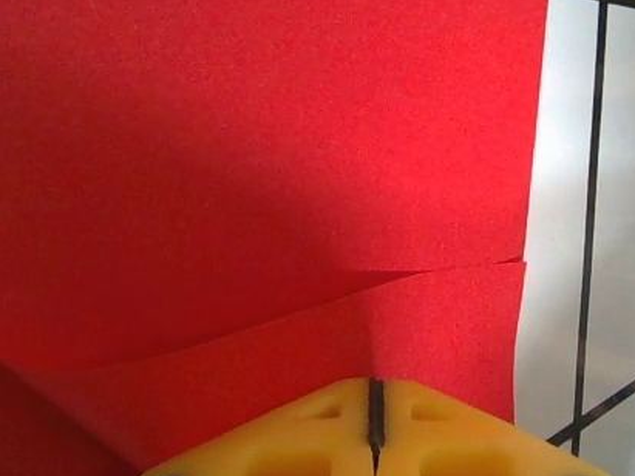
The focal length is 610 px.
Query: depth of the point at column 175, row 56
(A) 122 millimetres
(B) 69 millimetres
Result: B
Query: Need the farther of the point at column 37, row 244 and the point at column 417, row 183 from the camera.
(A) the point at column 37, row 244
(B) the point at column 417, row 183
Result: B
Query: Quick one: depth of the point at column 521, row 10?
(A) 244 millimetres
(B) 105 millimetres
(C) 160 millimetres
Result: B
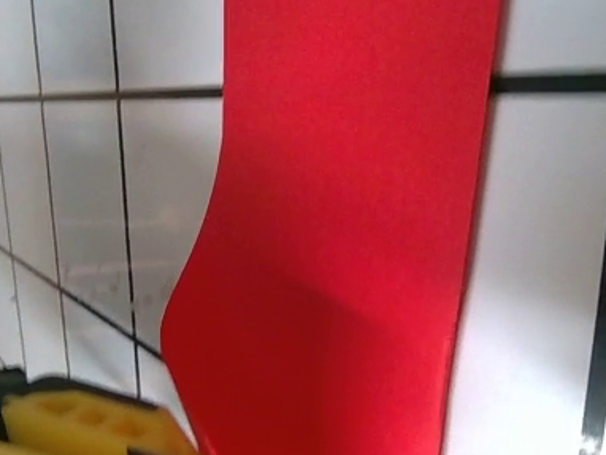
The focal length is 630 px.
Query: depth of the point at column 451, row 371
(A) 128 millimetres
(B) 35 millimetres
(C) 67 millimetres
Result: A
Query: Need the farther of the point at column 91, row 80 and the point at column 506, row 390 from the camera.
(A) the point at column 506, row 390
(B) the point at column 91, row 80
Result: B
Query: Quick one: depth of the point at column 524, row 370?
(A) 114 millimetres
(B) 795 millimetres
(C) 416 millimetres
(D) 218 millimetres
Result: A
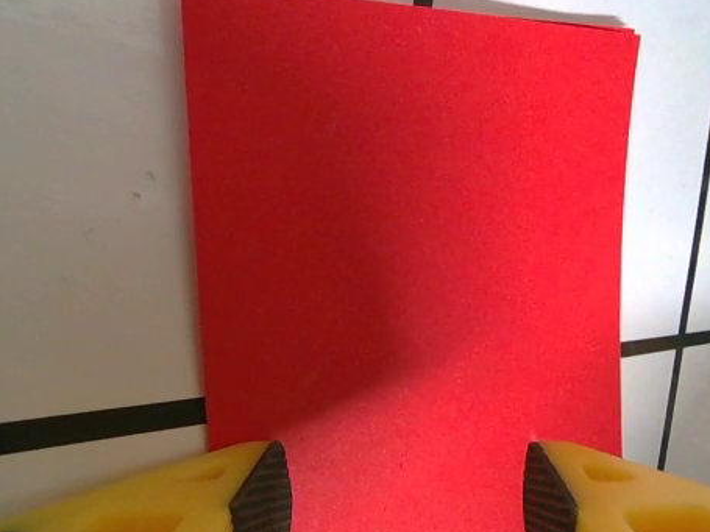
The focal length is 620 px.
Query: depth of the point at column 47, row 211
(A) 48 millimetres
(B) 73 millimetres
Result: B
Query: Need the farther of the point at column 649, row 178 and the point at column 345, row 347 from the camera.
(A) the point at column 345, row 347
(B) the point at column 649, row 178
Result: B
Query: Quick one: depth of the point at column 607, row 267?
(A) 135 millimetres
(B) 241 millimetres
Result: A
